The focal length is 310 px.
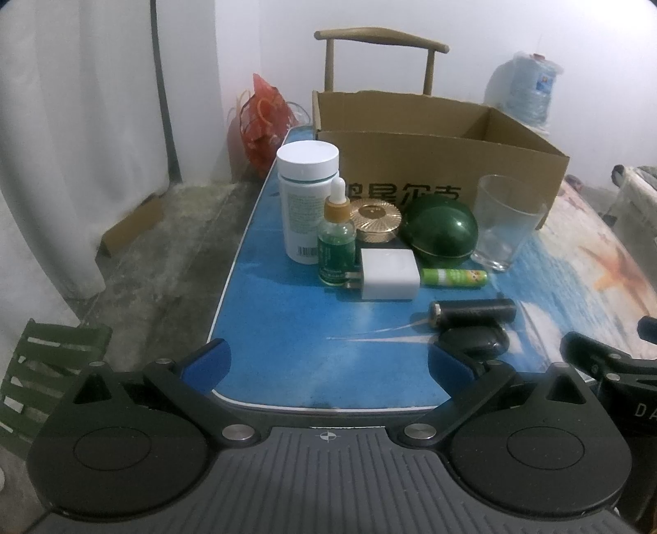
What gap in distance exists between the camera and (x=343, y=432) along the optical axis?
2.47 inches

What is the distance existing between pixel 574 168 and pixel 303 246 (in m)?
2.270

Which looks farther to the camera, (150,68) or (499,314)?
(150,68)

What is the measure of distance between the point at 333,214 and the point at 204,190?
128.4 cm

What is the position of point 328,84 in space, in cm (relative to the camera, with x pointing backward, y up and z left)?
(-89.0, 63.7, 0.1)

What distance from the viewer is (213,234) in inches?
42.64

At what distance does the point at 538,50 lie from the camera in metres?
1.093

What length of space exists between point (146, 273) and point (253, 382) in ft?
3.033

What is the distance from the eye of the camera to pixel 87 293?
82.2 cm

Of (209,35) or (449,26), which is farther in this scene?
(449,26)

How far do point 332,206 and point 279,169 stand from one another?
5.6cm

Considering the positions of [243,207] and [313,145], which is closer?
[313,145]

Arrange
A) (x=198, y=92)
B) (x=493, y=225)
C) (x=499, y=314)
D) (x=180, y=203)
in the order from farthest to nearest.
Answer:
(x=180, y=203)
(x=198, y=92)
(x=493, y=225)
(x=499, y=314)

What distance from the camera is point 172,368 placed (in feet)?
0.308

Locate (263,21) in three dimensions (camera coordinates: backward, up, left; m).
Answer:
(-1.225, 1.374, 0.354)

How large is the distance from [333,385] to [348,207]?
5.20 inches

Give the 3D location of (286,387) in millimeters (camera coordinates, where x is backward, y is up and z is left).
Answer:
(-208, -81, 31)

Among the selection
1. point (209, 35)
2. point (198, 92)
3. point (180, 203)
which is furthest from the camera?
point (180, 203)

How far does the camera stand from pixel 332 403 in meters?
0.199

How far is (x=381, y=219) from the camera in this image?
27.5cm

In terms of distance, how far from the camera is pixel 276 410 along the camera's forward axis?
0.194 meters

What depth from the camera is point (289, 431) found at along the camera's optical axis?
0.063 meters

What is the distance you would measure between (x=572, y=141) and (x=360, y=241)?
2.130m
